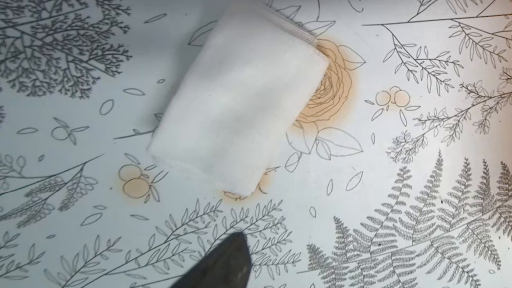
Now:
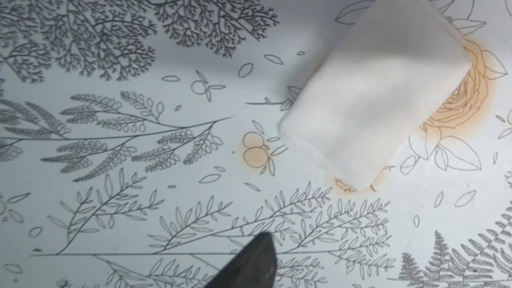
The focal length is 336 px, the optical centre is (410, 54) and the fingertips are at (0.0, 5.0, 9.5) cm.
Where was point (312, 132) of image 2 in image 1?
[186, 152]
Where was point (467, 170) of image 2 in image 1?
[350, 155]
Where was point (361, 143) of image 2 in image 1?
[236, 152]
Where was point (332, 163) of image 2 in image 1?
[212, 176]
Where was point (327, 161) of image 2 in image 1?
[207, 176]
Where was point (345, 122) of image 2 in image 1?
[216, 136]
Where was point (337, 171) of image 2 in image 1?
[219, 183]
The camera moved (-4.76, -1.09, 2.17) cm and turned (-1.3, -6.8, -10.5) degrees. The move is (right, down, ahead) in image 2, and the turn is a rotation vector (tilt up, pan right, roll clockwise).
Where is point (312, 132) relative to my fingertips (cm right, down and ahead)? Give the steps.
In image 1: (186, 152)
Lens distortion: small
With the camera's turn undone = (186, 152) rotated by (1.3, 6.8, 10.5) degrees = (228, 102)
Shift in x = 228 - 312 = -84 px
Pixels from centre = 228 - 410 = -182 px
Depth = (focal length * move right - pixels from centre * move ahead) / shift = (336 * (-4.76) - (-182) * 2.17) / (-84) = (-1599.36 - (-394.94)) / (-84) = -1204.42 / (-84) = 14.3 cm
Right of the camera ~ -4.1 cm
Down from the camera ~ 3.1 cm
From the fingertips = (right, down, depth) - fingertips = (-4.1, 3.1, 14.3) - (0.0, 5.0, 9.5) = (-4.1, -1.9, 4.8) cm
If I closed now, would that point be between the fingertips? no
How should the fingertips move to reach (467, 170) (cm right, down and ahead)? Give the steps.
In image 1: (350, 155)
Lens distortion: small
With the camera's turn undone = (350, 155) rotated by (1.3, 6.8, 10.5) degrees = (374, 136)
Shift in x = 374 - 467 = -93 px
Pixels from centre = 374 - 410 = -36 px
Depth = (focal length * move right - pixels from centre * move ahead) / shift = (336 * (-4.76) - (-36) * 2.17) / (-93) = (-1599.36 - (-78.12)) / (-93) = -1521.24 / (-93) = 16.4 cm
Right of the camera ~ 2.8 cm
Down from the camera ~ 5.3 cm
From the fingertips = (right, down, depth) - fingertips = (2.8, 5.3, 16.4) - (0.0, 5.0, 9.5) = (2.8, 0.3, 6.9) cm
If I closed now, would that point be between the fingertips? no
